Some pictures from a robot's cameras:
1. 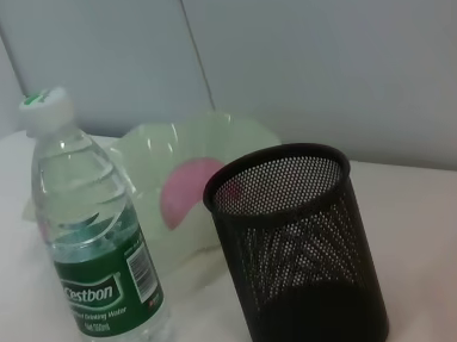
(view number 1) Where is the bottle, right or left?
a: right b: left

b

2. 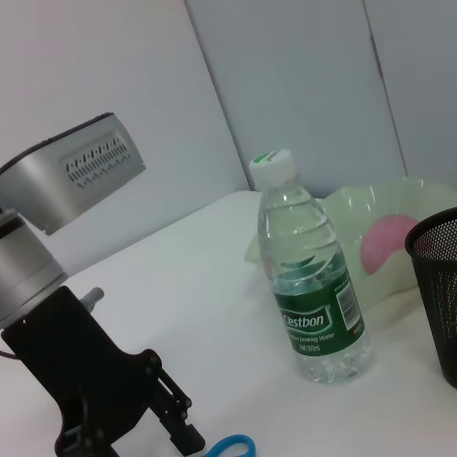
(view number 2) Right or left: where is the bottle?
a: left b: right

b

